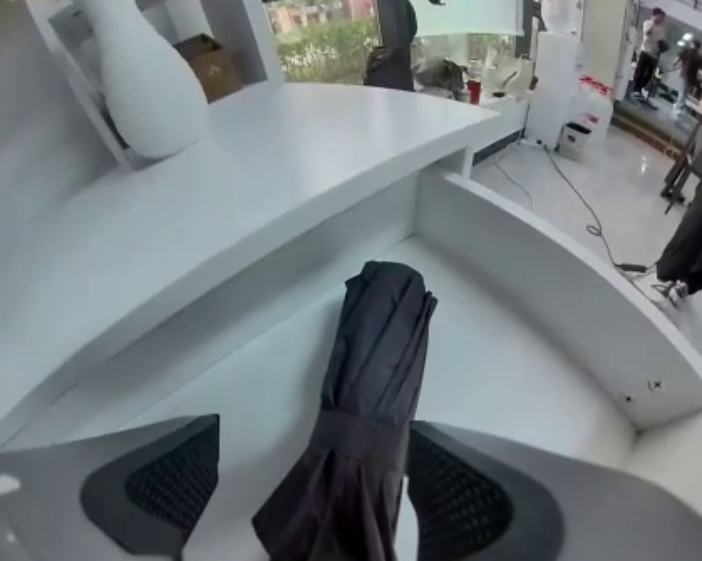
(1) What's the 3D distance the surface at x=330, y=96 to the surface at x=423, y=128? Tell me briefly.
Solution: Roughly 142 mm in a straight line.
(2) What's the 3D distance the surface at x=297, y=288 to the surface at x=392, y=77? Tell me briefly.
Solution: Roughly 1114 mm in a straight line.
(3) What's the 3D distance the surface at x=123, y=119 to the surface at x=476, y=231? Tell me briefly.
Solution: Roughly 351 mm in a straight line.
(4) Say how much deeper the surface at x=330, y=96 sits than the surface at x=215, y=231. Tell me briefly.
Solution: 126 mm.
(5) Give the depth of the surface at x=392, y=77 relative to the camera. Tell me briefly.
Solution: Close to 909 mm.
